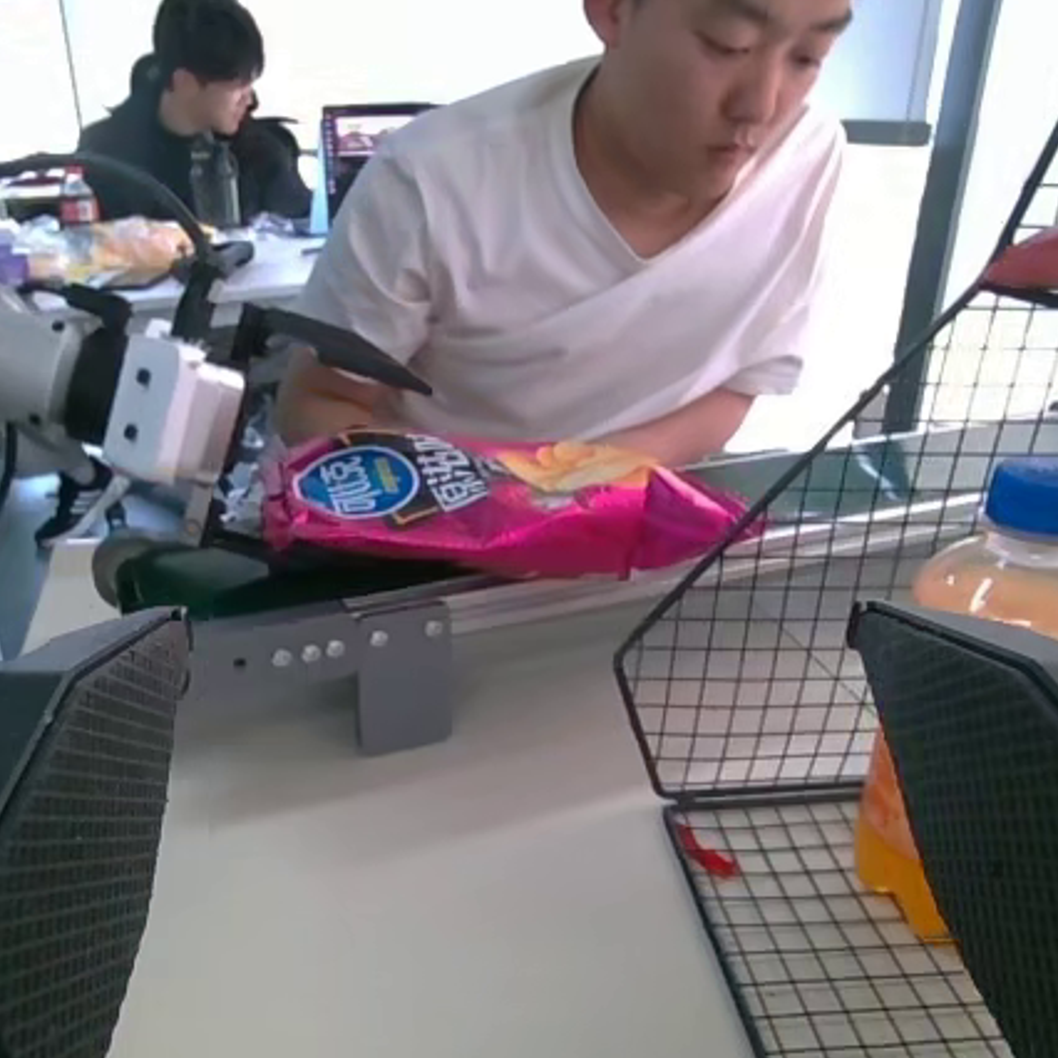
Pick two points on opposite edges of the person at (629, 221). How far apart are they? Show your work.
True size ≈ 43.7 cm
Edges: (336, 212), (825, 227)
Size in pixels = √((825 − 336)² + (227 − 212)²) = 489 px
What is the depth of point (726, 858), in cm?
36.1
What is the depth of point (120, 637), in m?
0.086
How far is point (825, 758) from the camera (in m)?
0.411
